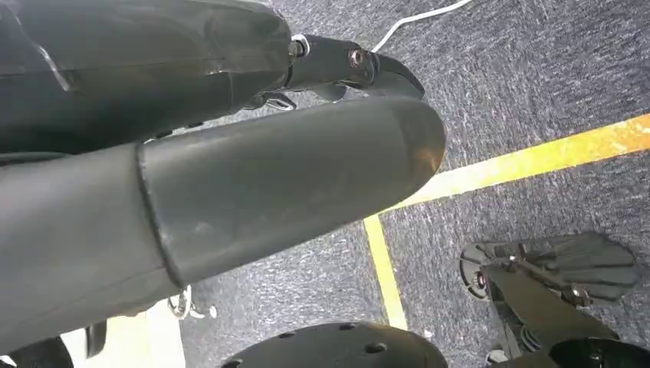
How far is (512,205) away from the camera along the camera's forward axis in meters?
0.57

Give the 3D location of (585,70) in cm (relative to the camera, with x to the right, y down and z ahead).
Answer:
(38.4, -17.5, 49.0)

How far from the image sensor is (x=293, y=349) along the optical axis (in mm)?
152

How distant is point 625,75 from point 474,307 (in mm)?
455

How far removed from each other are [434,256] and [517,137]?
282 mm

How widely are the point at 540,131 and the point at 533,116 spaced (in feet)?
0.09

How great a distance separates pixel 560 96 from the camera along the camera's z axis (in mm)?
513

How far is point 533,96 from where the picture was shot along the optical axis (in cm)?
53.8

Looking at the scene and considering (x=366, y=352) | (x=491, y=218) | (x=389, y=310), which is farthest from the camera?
(x=389, y=310)

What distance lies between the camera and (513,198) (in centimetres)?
57.1

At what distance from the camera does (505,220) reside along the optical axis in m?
0.58

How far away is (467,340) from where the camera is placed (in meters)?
0.66

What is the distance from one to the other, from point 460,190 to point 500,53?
0.25 meters

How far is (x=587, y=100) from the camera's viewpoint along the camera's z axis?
1.610 ft

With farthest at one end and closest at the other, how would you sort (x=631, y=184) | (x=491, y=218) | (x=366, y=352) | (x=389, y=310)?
(x=389, y=310) > (x=491, y=218) > (x=631, y=184) > (x=366, y=352)

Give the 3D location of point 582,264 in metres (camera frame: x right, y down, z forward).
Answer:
(0.386, 0.120, 0.497)

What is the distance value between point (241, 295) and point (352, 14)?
103.8cm

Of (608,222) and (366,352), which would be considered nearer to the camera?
(366,352)

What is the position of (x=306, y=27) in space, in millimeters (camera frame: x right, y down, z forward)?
(-62, -418, 862)

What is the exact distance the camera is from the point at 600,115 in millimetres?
482

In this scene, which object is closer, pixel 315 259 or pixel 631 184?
pixel 631 184

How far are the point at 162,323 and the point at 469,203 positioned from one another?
169.3 cm

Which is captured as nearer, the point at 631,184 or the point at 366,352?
the point at 366,352
